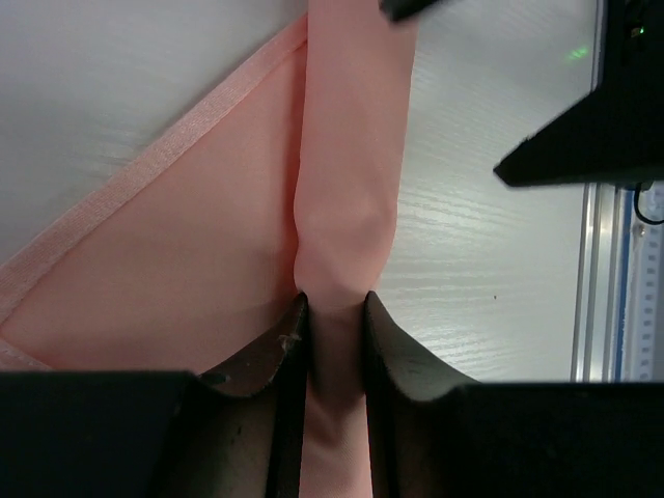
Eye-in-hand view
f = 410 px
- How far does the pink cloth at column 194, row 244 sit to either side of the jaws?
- 1.7 in left
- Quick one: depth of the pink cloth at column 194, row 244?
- Approximately 5.1 in
